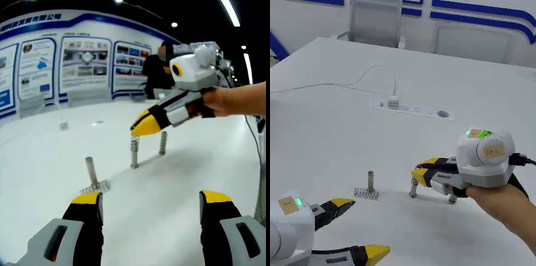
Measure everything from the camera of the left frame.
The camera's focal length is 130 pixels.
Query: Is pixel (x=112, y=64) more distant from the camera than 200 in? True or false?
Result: False
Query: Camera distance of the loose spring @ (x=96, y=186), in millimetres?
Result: Approximately 197 mm
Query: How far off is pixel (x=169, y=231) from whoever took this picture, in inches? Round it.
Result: Approximately 5 in
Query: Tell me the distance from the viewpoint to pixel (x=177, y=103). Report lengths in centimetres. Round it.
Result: Approximately 19 cm
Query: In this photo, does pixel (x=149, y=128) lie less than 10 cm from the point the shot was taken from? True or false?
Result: False
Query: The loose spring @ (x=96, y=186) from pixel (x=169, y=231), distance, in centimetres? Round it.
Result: Approximately 14 cm
